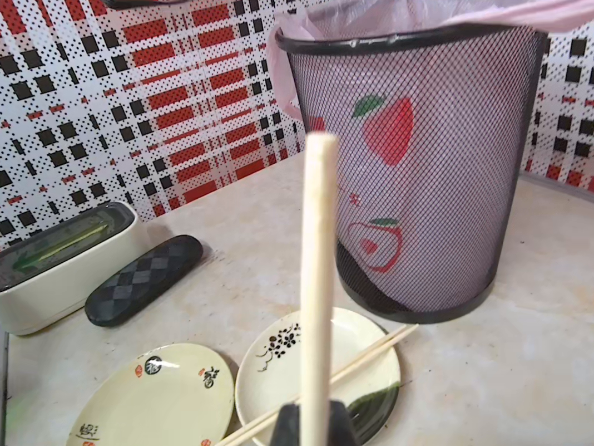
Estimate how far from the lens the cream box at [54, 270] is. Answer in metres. About 0.476 m.
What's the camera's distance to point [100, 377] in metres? About 0.417 m.
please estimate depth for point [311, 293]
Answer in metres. About 0.070 m.
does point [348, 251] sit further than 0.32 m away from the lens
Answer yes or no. Yes.
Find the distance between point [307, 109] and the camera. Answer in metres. About 0.334 m.
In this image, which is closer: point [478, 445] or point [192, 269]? Point [478, 445].
